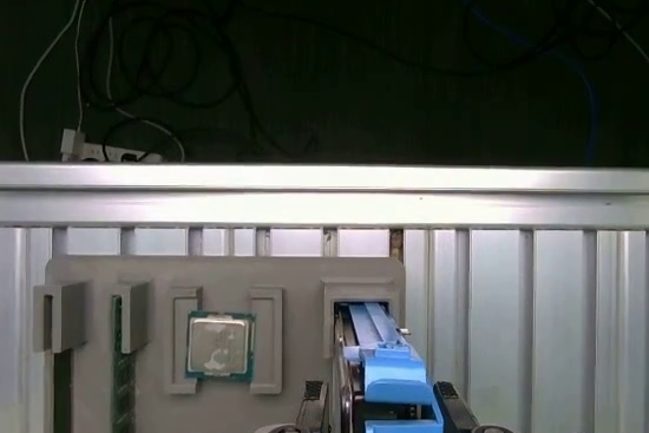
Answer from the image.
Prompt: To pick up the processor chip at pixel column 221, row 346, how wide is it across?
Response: Roughly 3.5 cm

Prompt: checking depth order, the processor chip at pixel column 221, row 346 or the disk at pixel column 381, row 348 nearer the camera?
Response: The disk

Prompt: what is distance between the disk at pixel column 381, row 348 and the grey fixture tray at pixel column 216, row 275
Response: Roughly 14.5 cm

